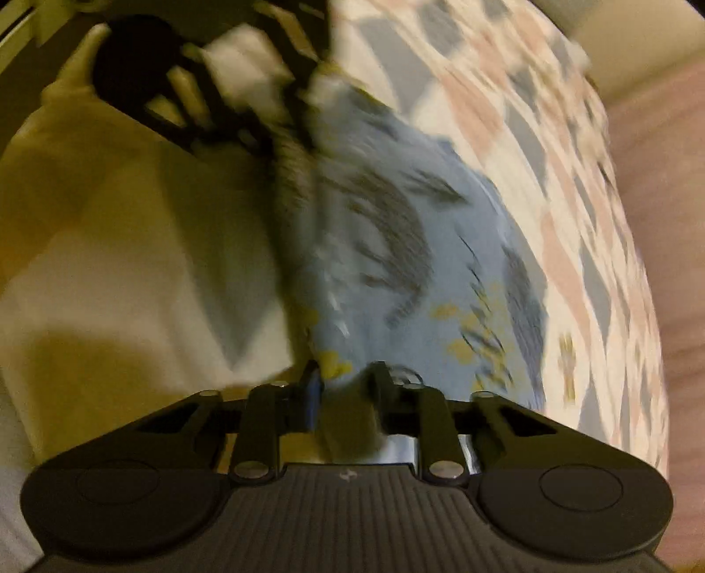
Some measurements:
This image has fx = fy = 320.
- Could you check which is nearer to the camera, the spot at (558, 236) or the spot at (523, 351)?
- The spot at (523, 351), it seems.
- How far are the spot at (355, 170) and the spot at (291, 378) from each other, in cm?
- Just about 12.3 centimetres.
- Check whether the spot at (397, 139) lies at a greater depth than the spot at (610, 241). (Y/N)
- N.
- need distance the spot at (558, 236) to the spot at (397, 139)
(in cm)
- Around 33.1 centimetres.
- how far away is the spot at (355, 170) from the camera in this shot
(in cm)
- 18.4 centimetres or so.
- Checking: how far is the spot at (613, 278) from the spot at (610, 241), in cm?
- Just about 13.5 centimetres.
